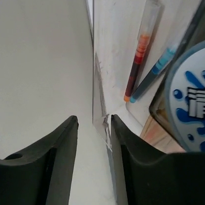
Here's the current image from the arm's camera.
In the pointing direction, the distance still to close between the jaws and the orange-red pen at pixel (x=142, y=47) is 7.9 cm.
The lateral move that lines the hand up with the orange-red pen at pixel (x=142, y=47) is 4.7 cm to the right.
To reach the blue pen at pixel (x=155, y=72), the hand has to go right.
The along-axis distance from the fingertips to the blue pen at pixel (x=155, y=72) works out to 6.3 cm.
